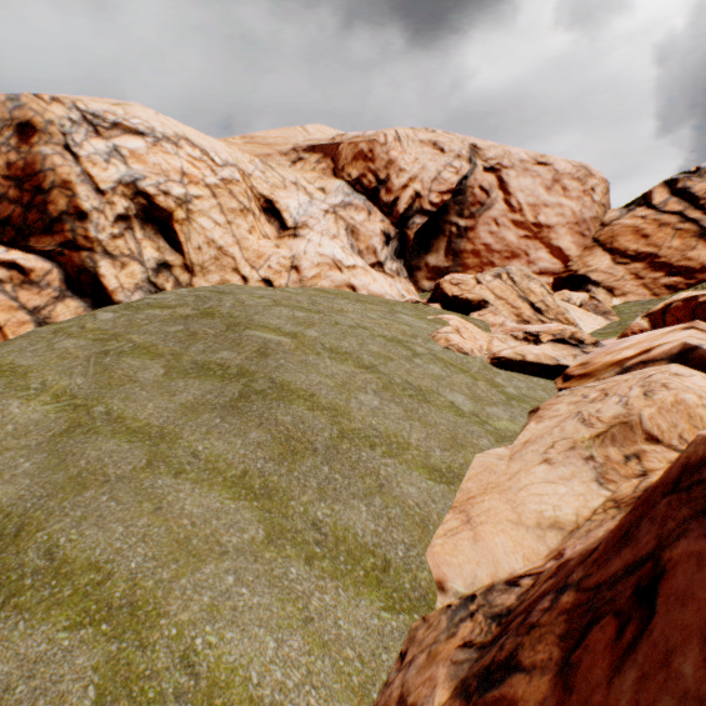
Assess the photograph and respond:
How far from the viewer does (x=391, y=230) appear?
1314 inches

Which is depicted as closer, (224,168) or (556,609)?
(556,609)

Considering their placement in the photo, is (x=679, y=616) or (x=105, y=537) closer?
(x=679, y=616)

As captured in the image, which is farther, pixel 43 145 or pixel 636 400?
pixel 43 145

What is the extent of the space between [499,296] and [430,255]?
43.8 ft

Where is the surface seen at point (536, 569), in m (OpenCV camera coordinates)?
(2.78, 3.27, 6.21)

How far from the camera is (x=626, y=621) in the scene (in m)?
2.79

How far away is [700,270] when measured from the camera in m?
30.4

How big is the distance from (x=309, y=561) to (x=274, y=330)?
937 cm

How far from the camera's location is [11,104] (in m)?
18.3

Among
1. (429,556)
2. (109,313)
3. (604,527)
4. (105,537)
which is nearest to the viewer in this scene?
(604,527)

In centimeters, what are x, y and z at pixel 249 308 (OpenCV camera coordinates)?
(-441, -193, 1683)

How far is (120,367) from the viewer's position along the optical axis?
12.6 meters

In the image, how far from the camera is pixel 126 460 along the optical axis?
339 inches

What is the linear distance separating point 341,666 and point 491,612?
7.05 ft

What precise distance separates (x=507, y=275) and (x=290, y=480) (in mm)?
22143

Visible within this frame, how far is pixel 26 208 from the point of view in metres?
17.9

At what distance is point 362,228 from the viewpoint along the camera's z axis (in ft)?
107

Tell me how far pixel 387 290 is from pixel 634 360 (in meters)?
18.2

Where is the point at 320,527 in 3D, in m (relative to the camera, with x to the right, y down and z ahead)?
(-0.62, 3.29, 7.62)

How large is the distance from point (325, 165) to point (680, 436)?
34.2 m

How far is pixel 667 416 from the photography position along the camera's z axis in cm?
827

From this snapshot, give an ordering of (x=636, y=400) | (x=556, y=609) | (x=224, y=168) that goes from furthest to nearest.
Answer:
(x=224, y=168) > (x=636, y=400) > (x=556, y=609)
